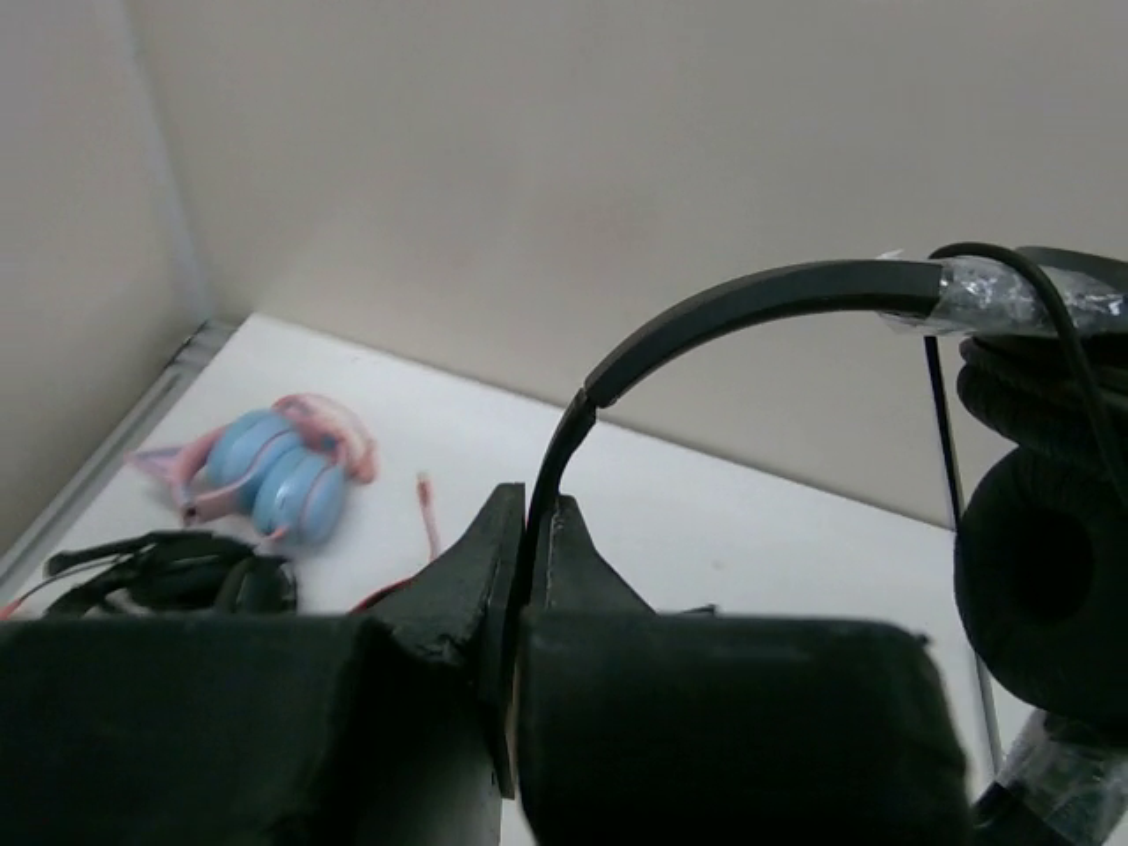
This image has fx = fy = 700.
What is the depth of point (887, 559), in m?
0.761
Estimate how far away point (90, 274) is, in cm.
61.0
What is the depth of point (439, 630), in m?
0.075
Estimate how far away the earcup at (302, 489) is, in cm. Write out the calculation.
Real size ≈ 7.5 cm
Edge pixels: (292, 538), (310, 452)
Apparent size = √((310 − 292)² + (538 − 452)²) = 88 px
Depth = focal length × real size / apparent size = 700 × 7.5 / 88 = 59.7 cm
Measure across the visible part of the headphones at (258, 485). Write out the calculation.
Real size ≈ 19.3 cm
Edge pixels: (182, 514), (374, 443)
Apparent size = √((374 − 182)² + (514 − 443)²) = 205 px
